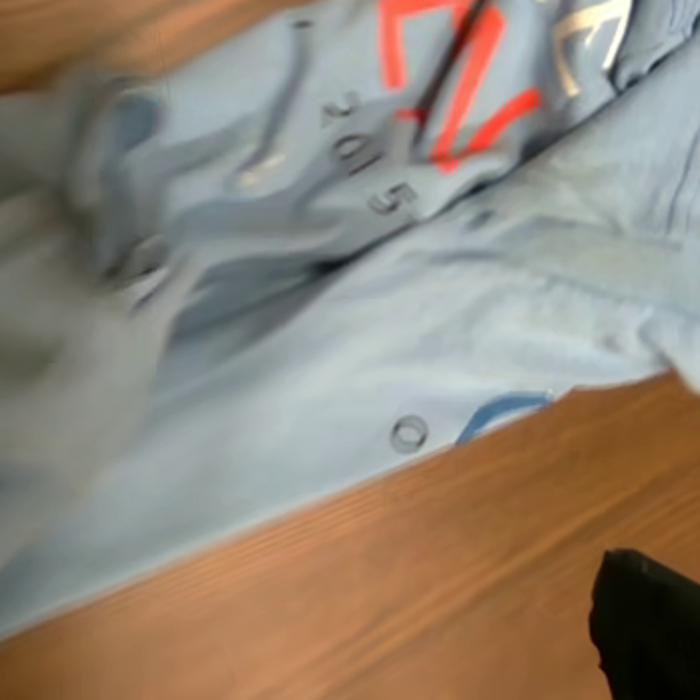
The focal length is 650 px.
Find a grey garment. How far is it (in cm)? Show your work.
Location: (514, 251)
Edge pixels: (231, 42), (373, 477)
Size in pixels = √((373 − 231)² + (477 − 42)²) = 458 px
True size ≈ 17.6 cm
Depth = focal length × true size ÷ size in pixels = 650 × 17.6 ÷ 458 = 25.0 cm
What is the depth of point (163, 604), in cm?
27.6
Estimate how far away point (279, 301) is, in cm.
24.2
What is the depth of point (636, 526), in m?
0.348
